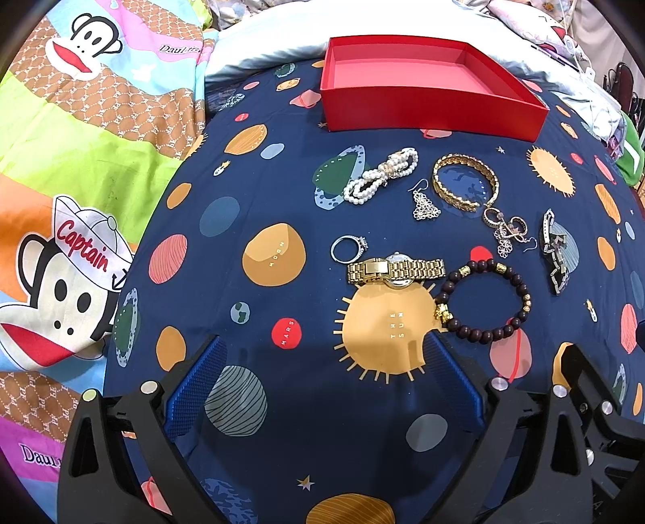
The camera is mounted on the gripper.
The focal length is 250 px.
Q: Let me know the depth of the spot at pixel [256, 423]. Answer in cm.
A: 12.2 centimeters
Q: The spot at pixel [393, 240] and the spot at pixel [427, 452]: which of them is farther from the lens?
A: The spot at pixel [393, 240]
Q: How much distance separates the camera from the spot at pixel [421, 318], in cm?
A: 13.7 centimeters
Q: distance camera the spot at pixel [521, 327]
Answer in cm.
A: 11.9 centimeters
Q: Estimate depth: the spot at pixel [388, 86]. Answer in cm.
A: 16.5 centimeters
